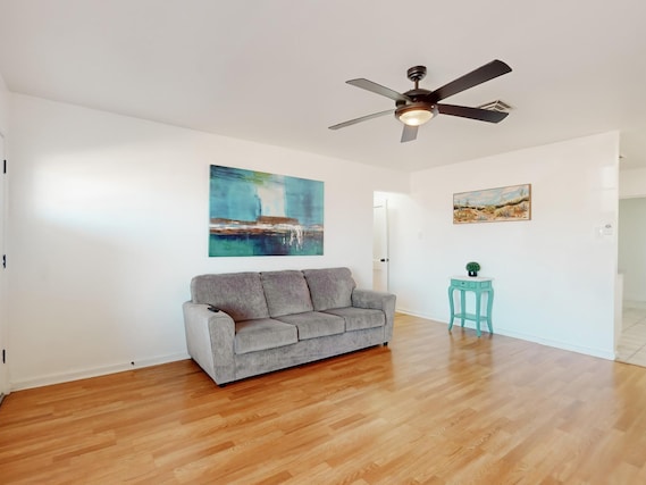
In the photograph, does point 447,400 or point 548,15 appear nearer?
point 548,15

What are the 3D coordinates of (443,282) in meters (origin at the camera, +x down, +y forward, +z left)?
(0.62, 5.38, -1.89)

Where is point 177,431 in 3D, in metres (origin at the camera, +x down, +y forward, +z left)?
(1.24, 2.22, 0.96)

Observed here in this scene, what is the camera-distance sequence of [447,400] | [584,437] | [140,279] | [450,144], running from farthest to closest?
1. [450,144]
2. [140,279]
3. [447,400]
4. [584,437]

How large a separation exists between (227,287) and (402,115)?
7.82 ft

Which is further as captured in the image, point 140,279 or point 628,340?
point 628,340

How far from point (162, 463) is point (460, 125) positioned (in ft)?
12.2

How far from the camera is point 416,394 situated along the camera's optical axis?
9.22 ft

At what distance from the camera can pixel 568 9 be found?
1.78 meters

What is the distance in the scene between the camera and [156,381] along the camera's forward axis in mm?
3011

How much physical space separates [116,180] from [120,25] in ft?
5.39

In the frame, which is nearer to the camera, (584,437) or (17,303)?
(584,437)

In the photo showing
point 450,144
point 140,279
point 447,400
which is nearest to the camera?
point 447,400

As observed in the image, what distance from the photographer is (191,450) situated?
202 centimetres

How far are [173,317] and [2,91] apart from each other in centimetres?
233

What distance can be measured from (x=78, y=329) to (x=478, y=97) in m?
4.00

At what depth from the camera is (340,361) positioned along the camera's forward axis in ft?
11.8

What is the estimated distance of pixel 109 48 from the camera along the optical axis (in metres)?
2.13

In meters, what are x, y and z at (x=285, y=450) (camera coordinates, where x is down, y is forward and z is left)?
(1.25, 2.04, 0.23)

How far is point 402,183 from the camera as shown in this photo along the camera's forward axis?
576 centimetres

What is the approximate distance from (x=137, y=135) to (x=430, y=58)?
9.02ft

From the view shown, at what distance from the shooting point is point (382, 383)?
3.03 meters

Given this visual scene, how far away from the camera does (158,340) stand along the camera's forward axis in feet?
11.3
